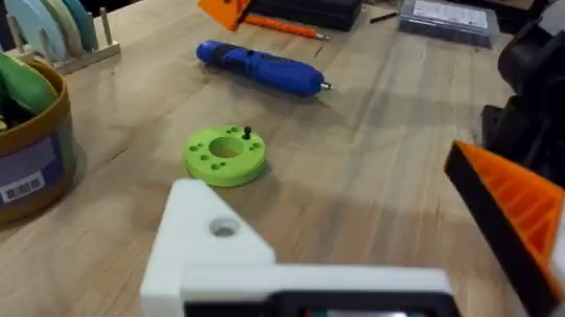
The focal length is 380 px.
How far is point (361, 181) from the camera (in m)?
0.419
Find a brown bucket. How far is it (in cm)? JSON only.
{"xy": [7, 171], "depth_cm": 29.9}
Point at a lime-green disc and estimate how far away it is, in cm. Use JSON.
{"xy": [226, 158], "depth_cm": 40.1}
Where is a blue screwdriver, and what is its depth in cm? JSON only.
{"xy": [279, 72], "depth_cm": 53.7}
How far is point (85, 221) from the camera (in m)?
0.345
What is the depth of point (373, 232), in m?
0.362
